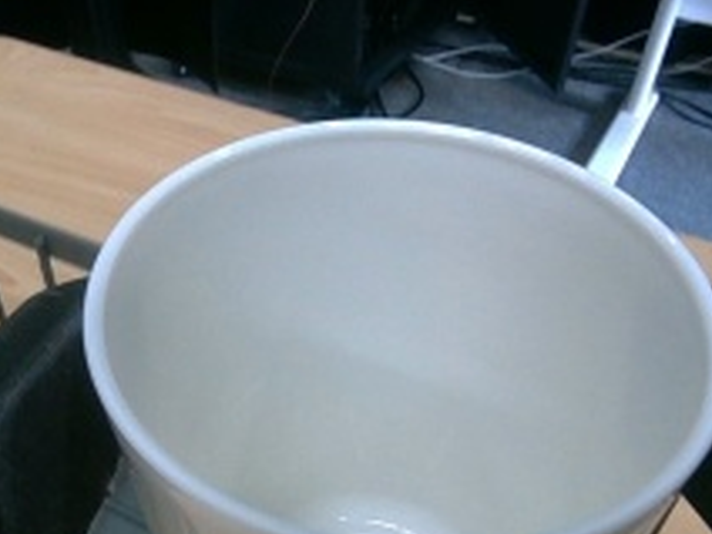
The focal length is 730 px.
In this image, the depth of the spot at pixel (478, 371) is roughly 12.4 cm.
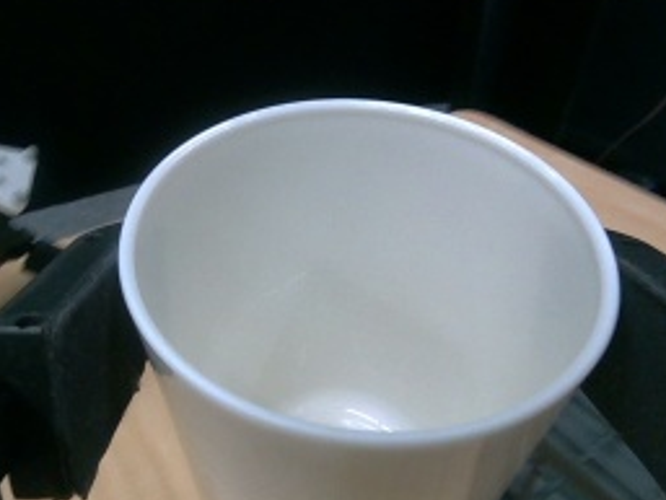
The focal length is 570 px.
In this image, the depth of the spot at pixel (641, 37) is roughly 127.9 cm.
